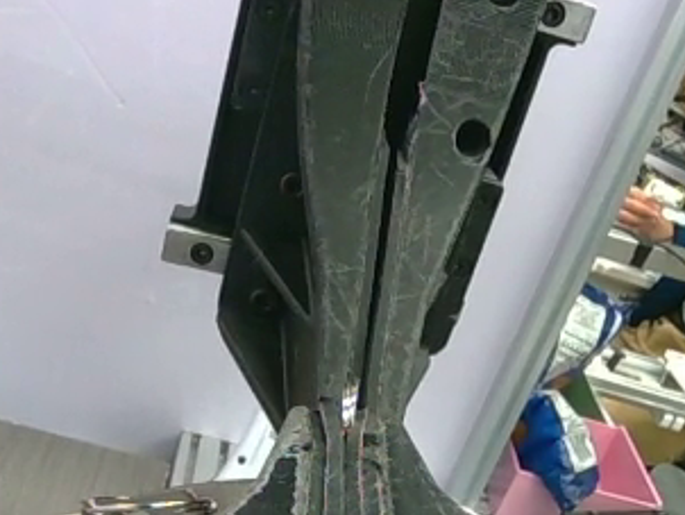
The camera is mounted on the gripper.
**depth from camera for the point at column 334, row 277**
16.7 cm.

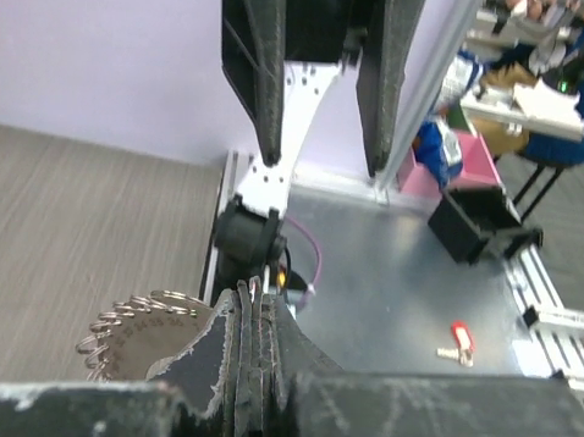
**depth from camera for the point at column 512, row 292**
80.6 cm.

